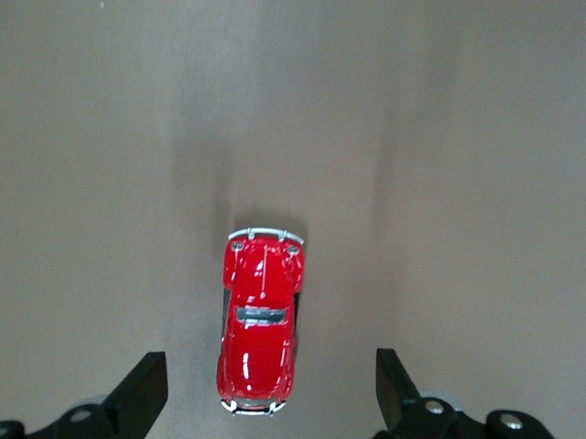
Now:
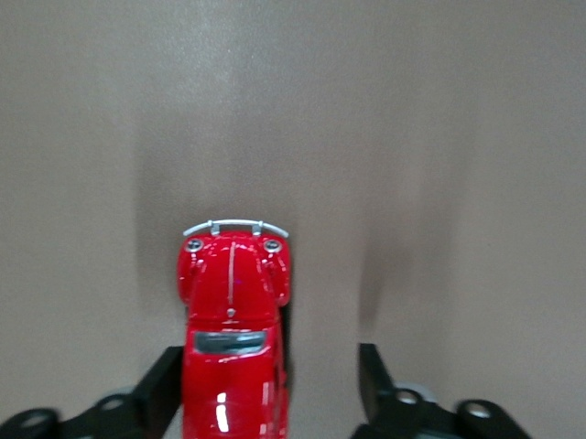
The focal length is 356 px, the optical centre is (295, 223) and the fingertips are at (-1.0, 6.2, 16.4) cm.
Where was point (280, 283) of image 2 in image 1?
[297, 276]
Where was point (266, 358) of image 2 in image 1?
[286, 328]
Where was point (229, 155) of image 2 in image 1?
[254, 166]
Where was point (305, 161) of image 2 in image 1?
[317, 173]
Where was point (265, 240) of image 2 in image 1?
[288, 245]
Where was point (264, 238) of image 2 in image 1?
[286, 243]
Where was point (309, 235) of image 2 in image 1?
[320, 235]
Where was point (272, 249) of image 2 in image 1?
[292, 252]
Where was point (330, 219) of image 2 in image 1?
[337, 222]
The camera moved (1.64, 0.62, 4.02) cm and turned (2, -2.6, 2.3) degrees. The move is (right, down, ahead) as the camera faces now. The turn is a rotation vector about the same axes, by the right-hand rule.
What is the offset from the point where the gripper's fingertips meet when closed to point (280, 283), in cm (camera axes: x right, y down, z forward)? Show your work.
Match in image 1: (297, 276)
Lens distortion: small
With the camera's turn undone = (297, 276) rotated by (-2, 2.6, -2.3) degrees = (316, 288)
Parallax in x = 316 - 280 = 36 px
Pixels from centre = 316 - 295 = 21 px
Depth = (focal length · move right - pixels from centre · move ahead) / parallax = (356 · 1.64 - 21 · 4.02) / 36 = (583.84 - 84.42) / 36 = 499.42 / 36 = 13.9 cm
Right of the camera = (x - centre x) · depth / focal length = (280 - 295) · 13.9 / 356 = -0.6 cm
Down from the camera = (y - centre y) · depth / focal length = (283 - 223) · 13.9 / 356 = 2.3 cm
Offset = (right, down, depth) - fingertips = (-0.6, 2.3, 13.9) - (-1.0, 6.2, 16.4) = (0.4, -3.9, -2.5) cm
Is that point where the fingertips would close? no
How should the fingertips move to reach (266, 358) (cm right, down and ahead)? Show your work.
Match in image 1: (286, 328)
Lens distortion: small
With the camera's turn undone = (286, 328) rotated by (-2, 2.6, -2.3) degrees = (307, 342)
Parallax in x = 307 - 266 = 41 px
Pixels from centre = 307 - 295 = 12 px
Depth = (focal length · move right - pixels from centre · move ahead) / parallax = (356 · 1.64 - 12 · 4.02) / 41 = (583.84 - 48.24) / 41 = 535.6 / 41 = 13.1 cm
Right of the camera = (x - centre x) · depth / focal length = (266 - 295) · 13.1 / 356 = -1.1 cm
Down from the camera = (y - centre y) · depth / focal length = (358 - 223) · 13.1 / 356 = 5.0 cm
Offset = (right, down, depth) - fingertips = (-1.1, 5.0, 13.1) - (-1.0, 6.2, 16.4) = (-0.1, -1.2, -3.3) cm
Is that point where the fingertips would close? maybe
